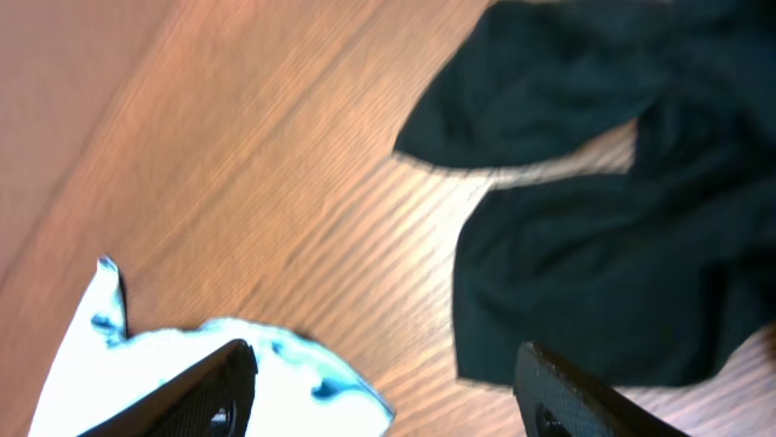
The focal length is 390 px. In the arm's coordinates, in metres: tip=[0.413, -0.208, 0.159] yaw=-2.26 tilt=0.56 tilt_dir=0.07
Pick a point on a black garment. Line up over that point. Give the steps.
Black garment: pixel (615, 265)
Where the gripper would land: (483, 271)
Gap right in the picture ≈ 0.065 m
Gap up in the picture ≈ 0.007 m
Picture right, in the arm's axes = (cos(yaw), sin(yaw)) = (cos(-2.26), sin(-2.26)) = (-0.636, -0.772)
Picture up, in the arm's axes = (-sin(yaw), cos(yaw)) = (0.772, -0.636)
Move = gap right × picture right + gap up × picture up = 0.065 × (-0.636, -0.772) + 0.007 × (0.772, -0.636) = (-0.036, -0.055) m
Target = tip + move = (0.413, -0.208) + (-0.036, -0.055) = (0.377, -0.263) m
Distance to move = √((-0.036)² + (-0.055)²) = 0.066 m
Lined up already (within 0.02 m)? 0.066 ≥ 0.02, so no
